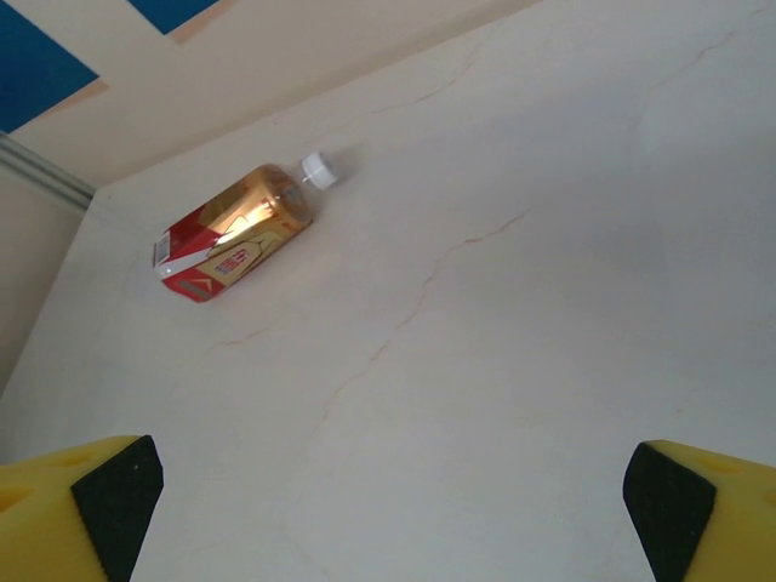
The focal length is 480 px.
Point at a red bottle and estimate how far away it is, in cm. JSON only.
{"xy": [237, 237], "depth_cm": 40.2}
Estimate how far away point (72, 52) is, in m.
0.532
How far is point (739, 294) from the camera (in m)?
0.237
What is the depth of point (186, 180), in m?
0.610
